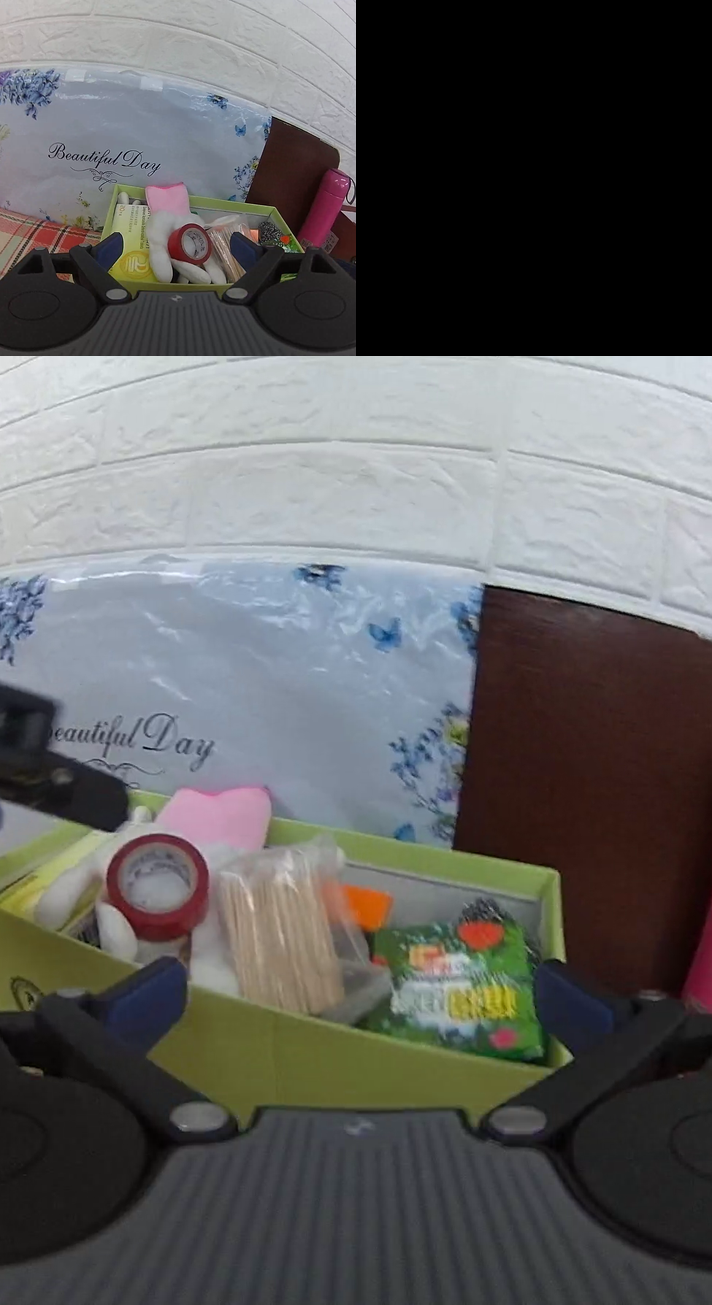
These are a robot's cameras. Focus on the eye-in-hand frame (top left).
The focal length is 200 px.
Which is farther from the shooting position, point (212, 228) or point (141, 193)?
point (141, 193)

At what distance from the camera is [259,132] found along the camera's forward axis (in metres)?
0.290

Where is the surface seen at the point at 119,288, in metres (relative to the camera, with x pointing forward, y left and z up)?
(0.064, 0.021, -0.040)

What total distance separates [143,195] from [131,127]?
0.104 m

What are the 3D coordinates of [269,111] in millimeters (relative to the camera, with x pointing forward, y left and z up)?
(301, -151, 111)

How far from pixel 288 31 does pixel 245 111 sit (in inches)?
6.99

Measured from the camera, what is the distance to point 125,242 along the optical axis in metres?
0.215

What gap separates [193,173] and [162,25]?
22.8 centimetres

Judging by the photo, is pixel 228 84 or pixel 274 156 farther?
pixel 274 156

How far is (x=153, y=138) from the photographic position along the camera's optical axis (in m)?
0.278

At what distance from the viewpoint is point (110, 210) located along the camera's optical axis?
0.242 metres

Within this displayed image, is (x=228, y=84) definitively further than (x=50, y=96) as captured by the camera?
Yes

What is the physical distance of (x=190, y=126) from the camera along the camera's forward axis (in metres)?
0.277

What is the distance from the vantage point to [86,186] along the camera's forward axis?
0.980 feet

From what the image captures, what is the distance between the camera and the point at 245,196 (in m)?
0.337

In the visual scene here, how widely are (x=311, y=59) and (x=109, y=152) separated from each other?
0.381 meters

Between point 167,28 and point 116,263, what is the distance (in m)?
0.307

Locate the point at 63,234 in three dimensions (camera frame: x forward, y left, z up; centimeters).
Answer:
(29.3, 19.1, -9.2)

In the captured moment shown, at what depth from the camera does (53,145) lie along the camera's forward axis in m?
0.262

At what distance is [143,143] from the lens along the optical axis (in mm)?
279

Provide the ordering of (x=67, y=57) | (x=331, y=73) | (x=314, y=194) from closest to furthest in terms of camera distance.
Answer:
1. (x=67, y=57)
2. (x=331, y=73)
3. (x=314, y=194)

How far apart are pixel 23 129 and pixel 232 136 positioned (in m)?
0.323

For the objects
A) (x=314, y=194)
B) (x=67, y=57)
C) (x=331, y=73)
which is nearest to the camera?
(x=67, y=57)
